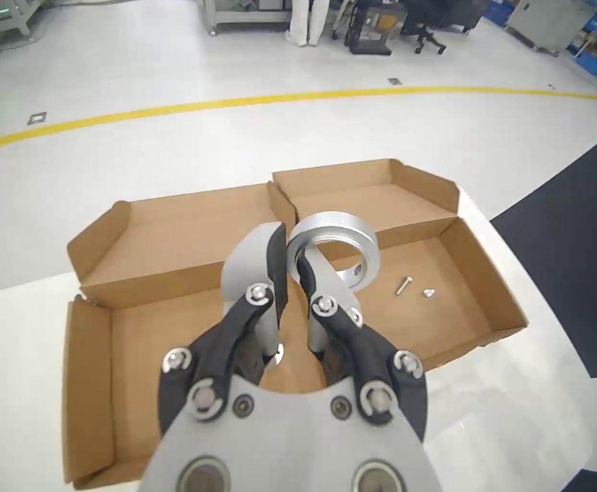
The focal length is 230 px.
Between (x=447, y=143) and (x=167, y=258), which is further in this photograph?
(x=447, y=143)

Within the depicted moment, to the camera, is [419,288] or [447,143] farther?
[447,143]

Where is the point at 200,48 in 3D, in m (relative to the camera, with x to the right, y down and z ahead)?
(-0.910, -1.832, 1.997)

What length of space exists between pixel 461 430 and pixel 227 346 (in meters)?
0.450

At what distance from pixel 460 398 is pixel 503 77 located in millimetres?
4201

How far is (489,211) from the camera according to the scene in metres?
1.612

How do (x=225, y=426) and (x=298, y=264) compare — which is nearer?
(x=225, y=426)

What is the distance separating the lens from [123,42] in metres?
1.897

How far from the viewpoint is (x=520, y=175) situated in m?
1.857

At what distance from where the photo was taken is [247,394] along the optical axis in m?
0.062

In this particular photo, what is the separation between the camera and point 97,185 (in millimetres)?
1262

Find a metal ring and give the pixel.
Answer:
(365, 262)

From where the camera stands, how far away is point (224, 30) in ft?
7.167

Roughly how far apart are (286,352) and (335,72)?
257.2 cm

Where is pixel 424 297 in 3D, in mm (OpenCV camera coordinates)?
(230, 94, 419)

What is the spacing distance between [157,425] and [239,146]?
1567mm

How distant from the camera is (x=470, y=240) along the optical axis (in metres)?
0.423

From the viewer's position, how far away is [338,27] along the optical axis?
2.410m
